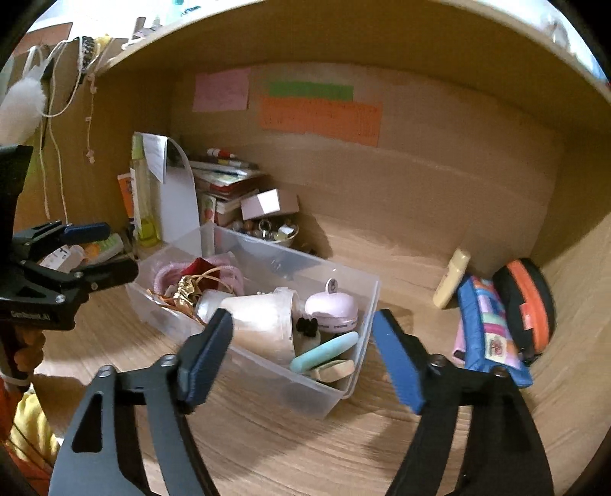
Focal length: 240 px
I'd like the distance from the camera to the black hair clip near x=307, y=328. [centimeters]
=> The black hair clip near x=307, y=328 sits about 21.7 cm away.
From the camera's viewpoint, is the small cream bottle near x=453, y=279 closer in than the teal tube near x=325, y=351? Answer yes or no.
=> No.
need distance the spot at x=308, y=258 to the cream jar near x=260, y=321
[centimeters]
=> Estimated: 12.5 cm.
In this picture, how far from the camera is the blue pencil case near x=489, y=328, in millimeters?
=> Close to 209 mm.
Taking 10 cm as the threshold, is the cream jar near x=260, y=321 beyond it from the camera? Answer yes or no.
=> Yes.
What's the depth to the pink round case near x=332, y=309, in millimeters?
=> Roughly 244 mm from the viewpoint.
